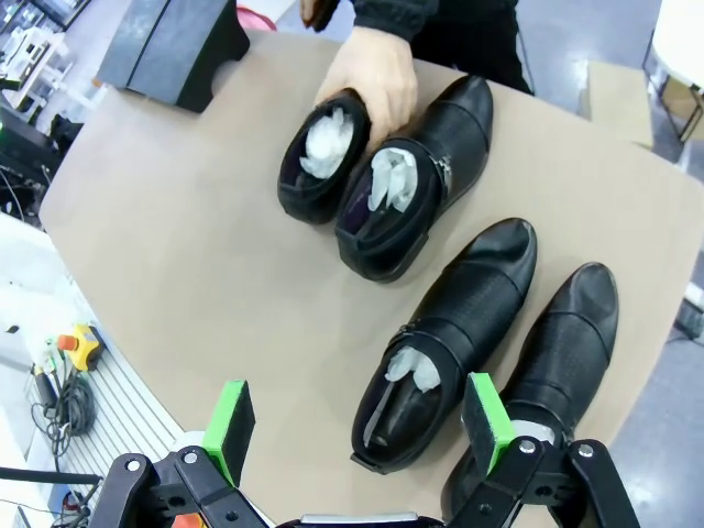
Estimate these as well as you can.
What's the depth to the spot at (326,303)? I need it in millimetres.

451 millimeters.

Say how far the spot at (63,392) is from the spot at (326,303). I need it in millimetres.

754 millimeters.

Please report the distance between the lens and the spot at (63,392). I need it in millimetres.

740 millimeters.

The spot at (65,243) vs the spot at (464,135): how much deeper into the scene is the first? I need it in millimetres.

311 millimeters.

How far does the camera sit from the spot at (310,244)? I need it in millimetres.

478 millimeters.

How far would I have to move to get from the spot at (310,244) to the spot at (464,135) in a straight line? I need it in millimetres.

217 millimeters.

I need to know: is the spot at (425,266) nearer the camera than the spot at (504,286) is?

No.

